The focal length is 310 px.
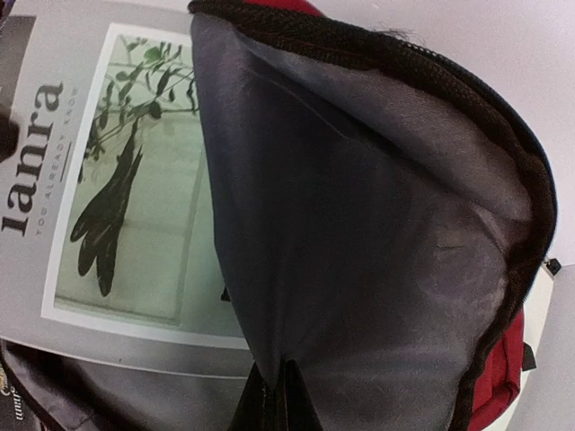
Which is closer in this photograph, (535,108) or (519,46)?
(519,46)

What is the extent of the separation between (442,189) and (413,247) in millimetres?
42

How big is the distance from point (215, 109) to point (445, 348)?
196 millimetres

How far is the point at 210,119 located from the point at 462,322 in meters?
0.197

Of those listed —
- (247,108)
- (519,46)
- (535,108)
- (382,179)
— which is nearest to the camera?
(247,108)

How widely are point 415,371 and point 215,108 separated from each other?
0.610 feet

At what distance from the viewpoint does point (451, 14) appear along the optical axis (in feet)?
0.786

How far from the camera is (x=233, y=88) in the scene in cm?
13.8

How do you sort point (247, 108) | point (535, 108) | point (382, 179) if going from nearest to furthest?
point (247, 108) < point (382, 179) < point (535, 108)

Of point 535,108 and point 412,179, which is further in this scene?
point 535,108

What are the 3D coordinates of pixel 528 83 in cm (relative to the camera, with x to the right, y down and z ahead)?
(27.1, -14.6, 24.2)

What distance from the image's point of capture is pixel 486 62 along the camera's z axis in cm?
25.8

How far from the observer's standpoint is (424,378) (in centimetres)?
16.3

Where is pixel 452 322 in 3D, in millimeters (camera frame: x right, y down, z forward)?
(112, 70, 174)

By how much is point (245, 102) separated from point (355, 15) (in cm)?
26.8

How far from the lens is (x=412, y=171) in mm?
173

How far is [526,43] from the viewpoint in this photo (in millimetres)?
209

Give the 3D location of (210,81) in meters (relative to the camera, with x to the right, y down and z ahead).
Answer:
(-0.033, -0.063, 0.133)

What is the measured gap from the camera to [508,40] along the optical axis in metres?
0.221

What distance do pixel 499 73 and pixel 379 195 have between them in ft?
0.833

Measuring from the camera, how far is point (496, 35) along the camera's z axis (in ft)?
0.741

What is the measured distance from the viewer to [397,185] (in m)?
0.170
